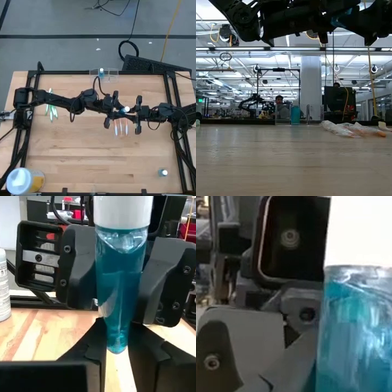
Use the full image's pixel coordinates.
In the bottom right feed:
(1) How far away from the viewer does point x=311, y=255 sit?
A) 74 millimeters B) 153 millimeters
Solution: B) 153 millimeters
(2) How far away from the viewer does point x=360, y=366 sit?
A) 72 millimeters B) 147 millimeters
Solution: A) 72 millimeters
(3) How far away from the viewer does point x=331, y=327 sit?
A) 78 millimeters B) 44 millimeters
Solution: A) 78 millimeters
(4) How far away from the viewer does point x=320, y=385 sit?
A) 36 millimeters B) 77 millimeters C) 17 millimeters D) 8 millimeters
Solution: B) 77 millimeters
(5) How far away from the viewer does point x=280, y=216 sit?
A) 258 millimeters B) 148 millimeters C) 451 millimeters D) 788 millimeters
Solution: B) 148 millimeters
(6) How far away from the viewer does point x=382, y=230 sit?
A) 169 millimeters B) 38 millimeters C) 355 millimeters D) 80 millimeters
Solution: D) 80 millimeters
